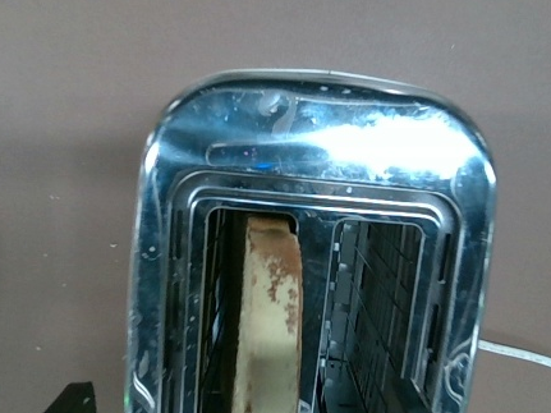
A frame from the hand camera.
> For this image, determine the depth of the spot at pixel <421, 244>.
207 millimeters
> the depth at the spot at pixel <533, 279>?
390 millimeters
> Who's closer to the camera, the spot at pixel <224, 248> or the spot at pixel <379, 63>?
the spot at pixel <224, 248>
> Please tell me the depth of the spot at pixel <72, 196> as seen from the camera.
381 millimeters
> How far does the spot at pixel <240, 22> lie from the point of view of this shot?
358 millimeters
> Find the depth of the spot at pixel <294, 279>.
174 millimeters
